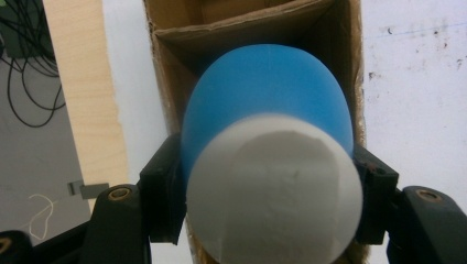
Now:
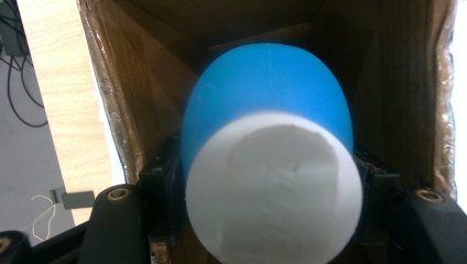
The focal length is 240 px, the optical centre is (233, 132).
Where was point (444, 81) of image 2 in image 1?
[359, 104]
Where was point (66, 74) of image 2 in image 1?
[88, 81]
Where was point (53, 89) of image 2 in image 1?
[76, 94]
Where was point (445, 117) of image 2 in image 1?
[360, 123]
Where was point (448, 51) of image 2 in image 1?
[361, 87]
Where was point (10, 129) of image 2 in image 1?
[9, 129]
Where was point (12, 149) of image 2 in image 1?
[11, 148]
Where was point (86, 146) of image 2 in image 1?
[103, 144]
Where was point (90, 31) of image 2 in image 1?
[155, 69]
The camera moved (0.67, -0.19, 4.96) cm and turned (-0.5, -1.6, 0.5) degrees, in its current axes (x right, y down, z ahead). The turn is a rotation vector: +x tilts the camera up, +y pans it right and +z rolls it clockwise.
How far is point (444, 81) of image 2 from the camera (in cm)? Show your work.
Match in image 1: (359, 104)
Lens distortion: small
Corrected for the turn = (359, 104) rotated by (0.5, 1.6, -0.5) degrees = (368, 100)
Shift in x = 368 - 444 = -76 px
Pixels from centre = 368 - 233 = 135 px
Depth = (focal length × move right - pixels from centre × move ahead) / shift = (240 × 0.67 - 135 × 4.96) / (-76) = (160.8 - 669.6) / (-76) = -508.8 / (-76) = 6.7 cm
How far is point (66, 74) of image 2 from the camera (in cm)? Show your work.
Match in image 1: (88, 81)
Lens distortion: small
Corrected for the turn = (88, 81) rotated by (0.5, 1.6, -0.5) degrees = (96, 81)
Shift in x = 96 - 66 = 30 px
Pixels from centre = 96 - 233 = -137 px
Depth = (focal length × move right - pixels from centre × move ahead) / shift = (240 × 0.67 - (-137) × 4.96) / 30 = (160.8 - (-679.52)) / 30 = 840.32 / 30 = 28.0 cm
